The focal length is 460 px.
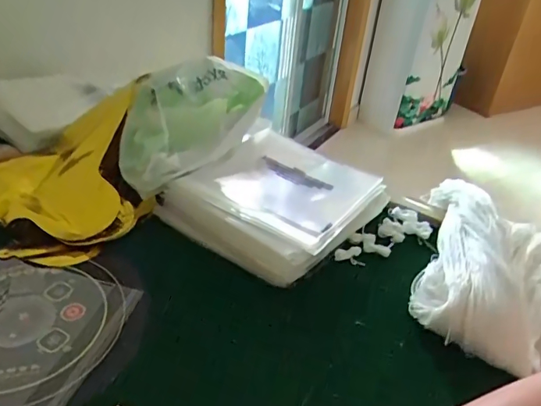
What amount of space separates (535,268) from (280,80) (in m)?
1.976

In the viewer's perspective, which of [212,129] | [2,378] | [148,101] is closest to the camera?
[2,378]

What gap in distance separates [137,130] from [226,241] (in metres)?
0.187

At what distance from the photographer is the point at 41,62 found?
4.675 feet

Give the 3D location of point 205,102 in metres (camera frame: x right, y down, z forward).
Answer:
(-0.096, -0.148, 0.675)

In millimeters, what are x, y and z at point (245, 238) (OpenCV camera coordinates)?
(-29, 41, 523)

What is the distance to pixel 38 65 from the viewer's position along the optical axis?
4.724 ft

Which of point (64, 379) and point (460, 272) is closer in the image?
point (64, 379)

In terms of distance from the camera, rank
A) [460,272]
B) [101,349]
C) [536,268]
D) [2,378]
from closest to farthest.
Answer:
1. [2,378]
2. [101,349]
3. [460,272]
4. [536,268]

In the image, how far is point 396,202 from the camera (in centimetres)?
64.9

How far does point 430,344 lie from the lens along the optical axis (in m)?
0.461

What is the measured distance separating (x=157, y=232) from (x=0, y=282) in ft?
0.551

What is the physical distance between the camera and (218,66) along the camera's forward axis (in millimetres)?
695

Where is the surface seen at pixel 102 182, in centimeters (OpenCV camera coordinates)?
(-21.2, -2.6, 57.6)

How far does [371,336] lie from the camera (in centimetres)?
47.0

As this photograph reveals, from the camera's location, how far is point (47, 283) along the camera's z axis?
1.580ft

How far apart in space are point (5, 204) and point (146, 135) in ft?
0.607

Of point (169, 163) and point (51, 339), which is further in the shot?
point (169, 163)

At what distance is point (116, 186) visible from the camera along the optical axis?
596mm

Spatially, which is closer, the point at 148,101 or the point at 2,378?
the point at 2,378

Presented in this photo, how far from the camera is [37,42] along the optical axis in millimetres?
1385

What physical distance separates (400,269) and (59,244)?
0.405 metres

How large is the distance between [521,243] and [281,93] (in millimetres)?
2064
